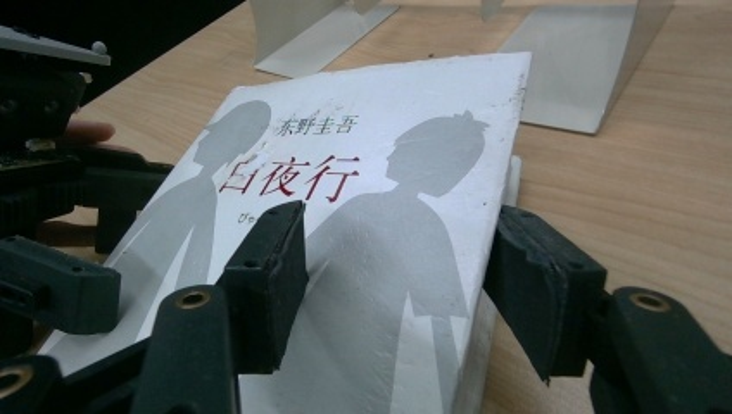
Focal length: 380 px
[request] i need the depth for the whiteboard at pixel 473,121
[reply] There isn't a whiteboard in this view.
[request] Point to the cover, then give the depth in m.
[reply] 380,214, 0.106 m
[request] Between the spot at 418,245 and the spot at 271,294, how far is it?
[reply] Somewhere around 0.040 m.
